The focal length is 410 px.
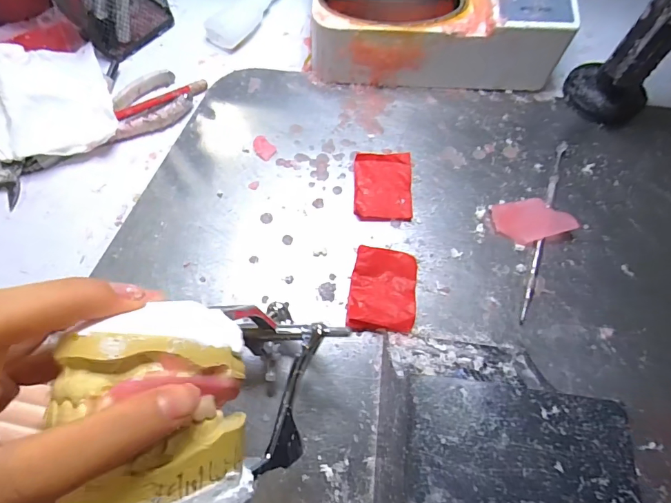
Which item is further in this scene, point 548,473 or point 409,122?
point 409,122

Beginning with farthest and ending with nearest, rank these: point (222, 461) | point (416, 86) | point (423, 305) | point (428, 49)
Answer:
point (416, 86) → point (428, 49) → point (423, 305) → point (222, 461)

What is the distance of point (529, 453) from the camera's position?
0.511ft

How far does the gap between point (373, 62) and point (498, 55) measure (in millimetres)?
96

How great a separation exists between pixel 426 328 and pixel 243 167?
172mm

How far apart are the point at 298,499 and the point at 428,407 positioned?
0.108 meters

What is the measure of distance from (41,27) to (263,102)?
0.710 ft

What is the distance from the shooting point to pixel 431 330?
0.847ft

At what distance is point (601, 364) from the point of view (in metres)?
0.260

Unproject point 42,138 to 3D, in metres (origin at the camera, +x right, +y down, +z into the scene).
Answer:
(-0.212, -0.082, 0.286)

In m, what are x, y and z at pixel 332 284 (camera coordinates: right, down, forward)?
(-0.002, 0.022, 0.268)

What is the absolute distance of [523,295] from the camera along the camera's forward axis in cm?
27.0

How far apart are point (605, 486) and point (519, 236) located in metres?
0.165

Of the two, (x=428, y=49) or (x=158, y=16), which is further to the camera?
(x=158, y=16)

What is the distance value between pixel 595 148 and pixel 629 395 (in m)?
0.183

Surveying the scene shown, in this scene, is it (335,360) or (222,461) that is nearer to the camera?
(222,461)

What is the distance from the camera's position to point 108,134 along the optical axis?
30.2cm

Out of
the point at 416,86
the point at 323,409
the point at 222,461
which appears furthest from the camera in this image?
the point at 416,86

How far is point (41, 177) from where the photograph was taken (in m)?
0.298

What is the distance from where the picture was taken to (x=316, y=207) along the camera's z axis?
292 millimetres

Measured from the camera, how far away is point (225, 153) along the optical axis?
308mm

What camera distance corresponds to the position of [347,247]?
27.9 cm

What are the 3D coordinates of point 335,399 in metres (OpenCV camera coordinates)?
(-0.001, 0.086, 0.241)
